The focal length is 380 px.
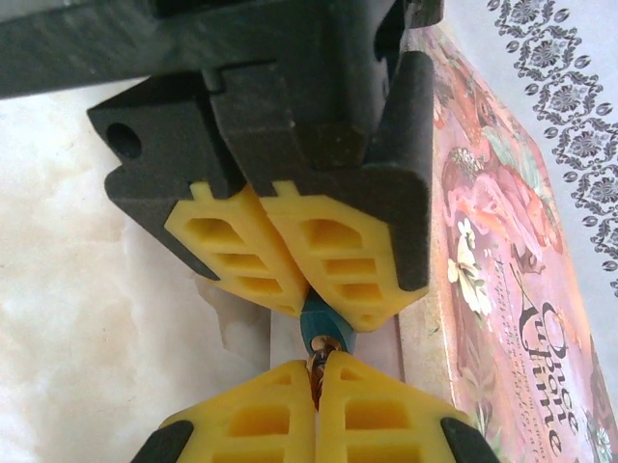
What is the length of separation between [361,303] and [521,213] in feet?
0.516

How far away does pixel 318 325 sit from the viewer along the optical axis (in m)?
0.097

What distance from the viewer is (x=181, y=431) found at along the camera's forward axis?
60 mm

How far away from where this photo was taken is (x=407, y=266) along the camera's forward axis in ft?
0.223

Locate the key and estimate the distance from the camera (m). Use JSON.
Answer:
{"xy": [323, 349], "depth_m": 0.094}

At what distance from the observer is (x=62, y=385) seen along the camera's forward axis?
0.130 meters

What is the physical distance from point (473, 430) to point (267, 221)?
50 millimetres

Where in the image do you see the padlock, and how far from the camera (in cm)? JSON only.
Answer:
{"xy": [319, 326], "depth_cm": 9.7}

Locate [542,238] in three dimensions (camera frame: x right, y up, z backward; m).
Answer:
(0.131, -0.002, -0.212)

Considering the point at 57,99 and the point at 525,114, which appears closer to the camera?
the point at 57,99

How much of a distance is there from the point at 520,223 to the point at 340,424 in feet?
0.574

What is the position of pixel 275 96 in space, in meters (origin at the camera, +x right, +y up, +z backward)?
(-0.004, 0.016, -0.043)

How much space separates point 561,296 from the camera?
8.15 inches

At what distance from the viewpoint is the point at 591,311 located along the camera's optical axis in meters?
0.485

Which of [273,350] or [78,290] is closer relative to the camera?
[78,290]

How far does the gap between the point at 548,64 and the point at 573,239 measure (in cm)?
22.0

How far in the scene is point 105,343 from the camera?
142 millimetres

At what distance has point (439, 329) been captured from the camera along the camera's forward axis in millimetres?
117

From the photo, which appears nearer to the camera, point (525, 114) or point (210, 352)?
point (210, 352)
